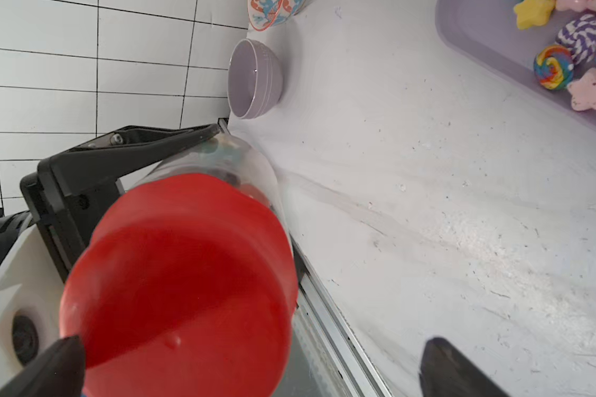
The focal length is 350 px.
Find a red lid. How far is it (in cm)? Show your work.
Pixel: (179, 298)
Edges: (83, 252), (285, 366)
Apparent size = sqrt((285 - 83)**2 + (366 - 252)**2) = 232 px
Real size ~ 5.9 cm
Depth = focal length * real size / apparent size = 350 * 5.9 / 232 = 8.9 cm
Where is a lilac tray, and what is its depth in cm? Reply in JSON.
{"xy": [478, 30], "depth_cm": 28.3}
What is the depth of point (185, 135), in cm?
18.7
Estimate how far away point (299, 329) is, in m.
0.516
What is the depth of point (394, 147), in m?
0.362
